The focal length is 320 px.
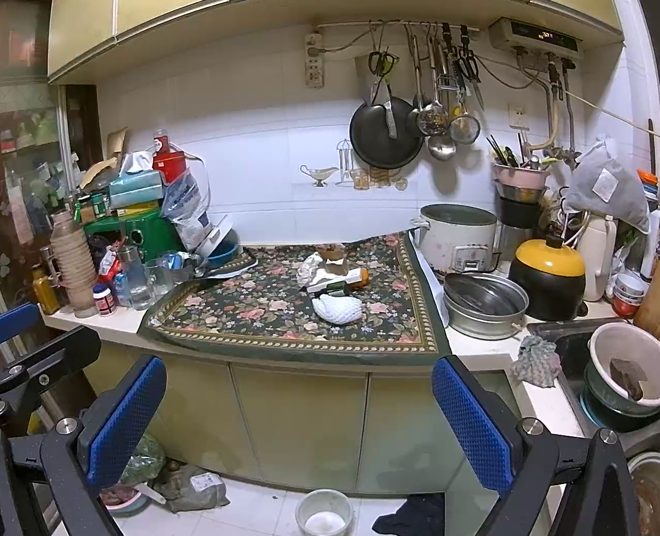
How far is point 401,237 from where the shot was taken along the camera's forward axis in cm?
104.0

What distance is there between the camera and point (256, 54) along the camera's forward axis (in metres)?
0.84

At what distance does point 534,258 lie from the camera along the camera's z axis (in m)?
0.68

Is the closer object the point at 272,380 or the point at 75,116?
the point at 272,380

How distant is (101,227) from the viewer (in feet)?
2.69

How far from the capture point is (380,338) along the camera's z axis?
2.142 ft

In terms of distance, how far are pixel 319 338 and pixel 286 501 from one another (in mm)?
732

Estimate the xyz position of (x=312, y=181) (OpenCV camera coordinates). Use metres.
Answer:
(-0.054, -0.287, 1.012)

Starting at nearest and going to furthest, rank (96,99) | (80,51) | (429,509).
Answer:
(80,51) < (429,509) < (96,99)

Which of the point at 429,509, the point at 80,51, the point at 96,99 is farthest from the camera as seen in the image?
the point at 96,99

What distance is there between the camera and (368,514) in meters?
0.84

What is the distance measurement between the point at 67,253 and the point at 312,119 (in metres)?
0.84

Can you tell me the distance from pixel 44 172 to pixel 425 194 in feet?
4.54

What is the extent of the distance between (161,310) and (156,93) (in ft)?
2.66

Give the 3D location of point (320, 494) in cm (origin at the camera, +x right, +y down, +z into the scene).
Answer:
(-1.2, 70.1, 79.6)

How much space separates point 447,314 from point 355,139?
1.846 ft

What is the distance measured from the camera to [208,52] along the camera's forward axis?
33.01 inches

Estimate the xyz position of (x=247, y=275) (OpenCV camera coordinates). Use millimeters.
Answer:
(-258, 24, 966)

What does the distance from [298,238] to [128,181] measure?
2.029 ft

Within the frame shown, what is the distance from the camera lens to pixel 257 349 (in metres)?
0.63

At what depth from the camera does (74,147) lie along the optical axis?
0.90 metres

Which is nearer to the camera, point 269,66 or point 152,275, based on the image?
point 152,275
